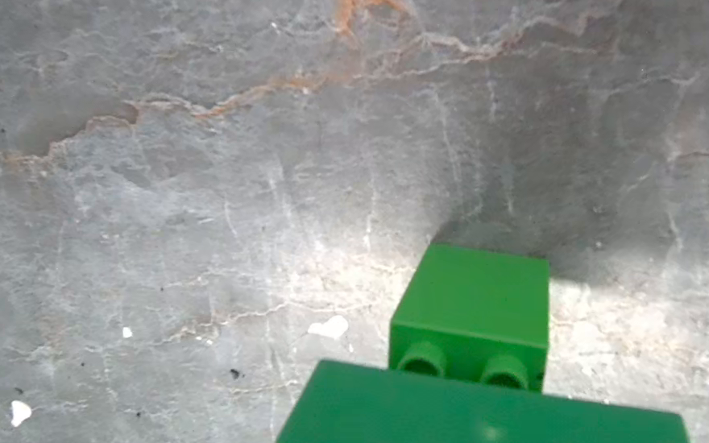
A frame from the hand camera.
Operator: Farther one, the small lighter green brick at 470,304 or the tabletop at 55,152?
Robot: the tabletop
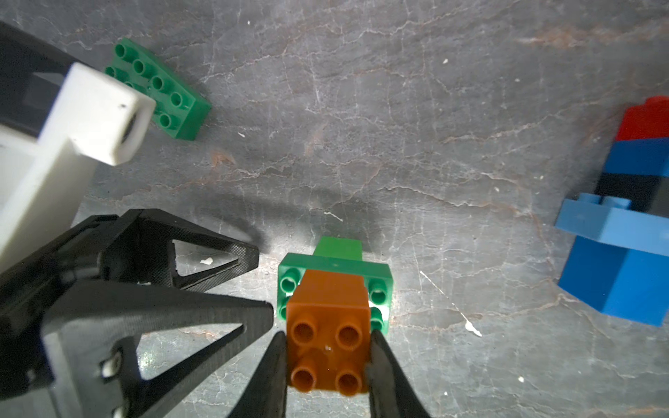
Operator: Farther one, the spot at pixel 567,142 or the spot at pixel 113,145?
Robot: the spot at pixel 567,142
